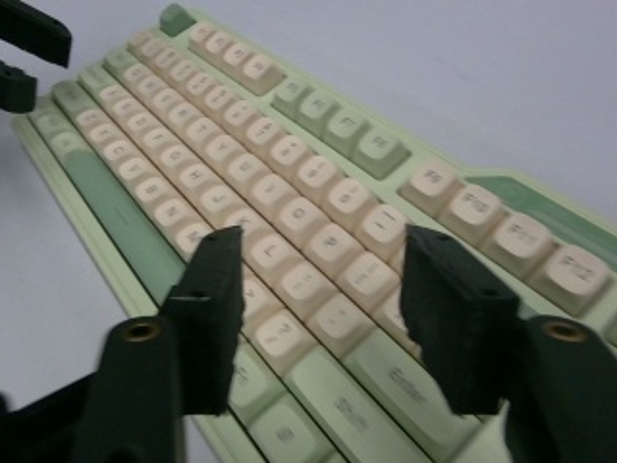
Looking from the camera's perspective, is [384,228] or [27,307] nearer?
[384,228]

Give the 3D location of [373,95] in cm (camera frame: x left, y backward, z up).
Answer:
(-3.8, -25.3, 8.1)

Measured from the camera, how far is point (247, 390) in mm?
135

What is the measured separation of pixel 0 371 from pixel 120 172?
0.103 meters

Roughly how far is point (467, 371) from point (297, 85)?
16.4 centimetres

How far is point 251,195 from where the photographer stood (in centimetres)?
18.1

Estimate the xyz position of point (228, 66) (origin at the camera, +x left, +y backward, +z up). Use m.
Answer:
(0.044, -0.229, 0.091)

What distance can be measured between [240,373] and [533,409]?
9.5cm

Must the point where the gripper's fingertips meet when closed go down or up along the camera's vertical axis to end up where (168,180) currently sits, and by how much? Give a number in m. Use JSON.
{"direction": "up", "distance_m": 0.031}

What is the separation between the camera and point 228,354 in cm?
7.6

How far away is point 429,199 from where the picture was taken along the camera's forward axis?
0.161 metres

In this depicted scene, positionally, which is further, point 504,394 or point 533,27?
point 533,27

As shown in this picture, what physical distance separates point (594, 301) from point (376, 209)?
77 millimetres

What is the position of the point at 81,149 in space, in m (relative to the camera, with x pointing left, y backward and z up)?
(0.119, -0.214, 0.043)

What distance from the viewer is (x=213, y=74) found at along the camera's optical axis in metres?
0.236

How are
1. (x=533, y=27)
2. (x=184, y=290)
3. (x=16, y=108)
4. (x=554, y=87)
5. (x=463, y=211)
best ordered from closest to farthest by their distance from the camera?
(x=184, y=290) → (x=463, y=211) → (x=16, y=108) → (x=554, y=87) → (x=533, y=27)

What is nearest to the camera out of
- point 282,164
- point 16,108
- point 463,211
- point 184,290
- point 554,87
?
point 184,290

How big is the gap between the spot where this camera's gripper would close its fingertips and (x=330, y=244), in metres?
0.048

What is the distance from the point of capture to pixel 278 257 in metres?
0.160

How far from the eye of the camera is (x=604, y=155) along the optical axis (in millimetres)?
208

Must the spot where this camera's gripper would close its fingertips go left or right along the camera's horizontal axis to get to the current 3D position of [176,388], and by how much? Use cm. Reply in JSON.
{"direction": "left", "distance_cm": 2.1}

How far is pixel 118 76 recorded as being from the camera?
0.819 feet

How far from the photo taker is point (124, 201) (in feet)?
0.619

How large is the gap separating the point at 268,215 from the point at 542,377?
0.417ft

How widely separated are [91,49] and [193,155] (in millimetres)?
207

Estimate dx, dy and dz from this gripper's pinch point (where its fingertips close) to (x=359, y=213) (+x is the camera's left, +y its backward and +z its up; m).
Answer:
(-0.017, -0.051, 0.014)

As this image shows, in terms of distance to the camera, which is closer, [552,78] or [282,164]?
[282,164]
